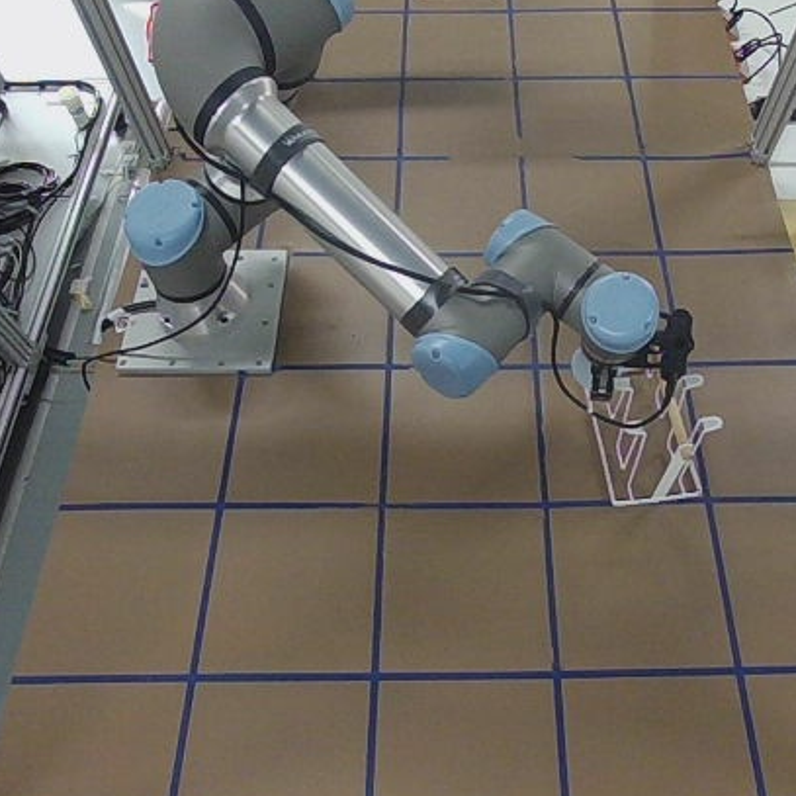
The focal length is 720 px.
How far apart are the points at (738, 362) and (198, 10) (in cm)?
91.7
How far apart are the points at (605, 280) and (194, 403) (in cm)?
72.7
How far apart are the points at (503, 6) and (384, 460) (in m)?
1.177
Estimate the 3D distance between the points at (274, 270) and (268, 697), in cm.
70.0
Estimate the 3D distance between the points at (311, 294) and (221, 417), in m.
0.270
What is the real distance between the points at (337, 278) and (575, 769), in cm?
84.9
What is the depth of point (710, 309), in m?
1.230
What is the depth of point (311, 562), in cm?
102.4
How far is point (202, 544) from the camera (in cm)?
103.7
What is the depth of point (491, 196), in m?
1.369
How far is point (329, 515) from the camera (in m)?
1.056
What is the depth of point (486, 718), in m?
0.921
